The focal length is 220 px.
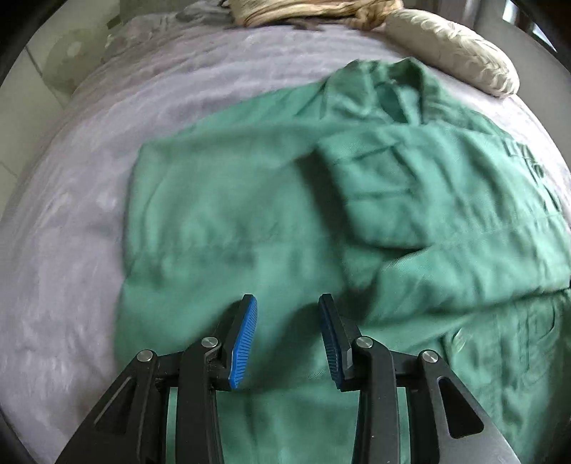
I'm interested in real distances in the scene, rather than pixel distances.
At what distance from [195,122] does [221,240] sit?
0.465 feet

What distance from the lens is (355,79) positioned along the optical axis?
0.171m

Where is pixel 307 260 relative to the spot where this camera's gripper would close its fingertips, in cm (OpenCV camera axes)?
(1.3, -2.4, 0.2)

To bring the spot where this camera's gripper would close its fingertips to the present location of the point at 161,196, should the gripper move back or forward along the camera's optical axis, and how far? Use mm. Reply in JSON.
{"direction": "forward", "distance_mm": 23}

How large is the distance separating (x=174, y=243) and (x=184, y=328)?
0.194ft

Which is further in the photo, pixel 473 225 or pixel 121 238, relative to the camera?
pixel 121 238

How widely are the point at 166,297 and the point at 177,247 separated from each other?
0.118 feet

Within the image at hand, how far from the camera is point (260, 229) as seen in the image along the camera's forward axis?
0.141 metres

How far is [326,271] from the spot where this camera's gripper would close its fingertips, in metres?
0.030

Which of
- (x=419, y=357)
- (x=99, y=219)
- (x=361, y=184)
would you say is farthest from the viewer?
(x=99, y=219)

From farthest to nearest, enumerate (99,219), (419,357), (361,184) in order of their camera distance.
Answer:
(99,219) → (361,184) → (419,357)

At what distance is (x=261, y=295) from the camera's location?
12.7 cm

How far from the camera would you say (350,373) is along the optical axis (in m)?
0.062

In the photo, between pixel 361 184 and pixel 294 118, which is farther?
pixel 294 118

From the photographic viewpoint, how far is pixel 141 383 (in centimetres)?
4.6

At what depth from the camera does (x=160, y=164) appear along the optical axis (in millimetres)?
165

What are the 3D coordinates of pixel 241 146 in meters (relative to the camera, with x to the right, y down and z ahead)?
(-0.037, -0.077, 0.163)

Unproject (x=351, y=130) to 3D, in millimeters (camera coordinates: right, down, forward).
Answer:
(53, -90, 157)

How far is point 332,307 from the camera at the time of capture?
0.101 meters

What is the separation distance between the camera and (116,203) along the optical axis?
0.166 metres

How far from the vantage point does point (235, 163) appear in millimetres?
159

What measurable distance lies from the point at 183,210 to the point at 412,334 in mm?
177

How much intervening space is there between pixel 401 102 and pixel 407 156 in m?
0.089

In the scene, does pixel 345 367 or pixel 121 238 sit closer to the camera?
pixel 345 367

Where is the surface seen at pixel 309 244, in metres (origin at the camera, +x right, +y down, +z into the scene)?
(0.014, 0.002, 0.136)

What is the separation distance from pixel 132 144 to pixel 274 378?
0.891ft

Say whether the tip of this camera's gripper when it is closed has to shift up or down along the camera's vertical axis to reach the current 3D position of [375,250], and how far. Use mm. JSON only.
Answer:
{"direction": "up", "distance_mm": 29}
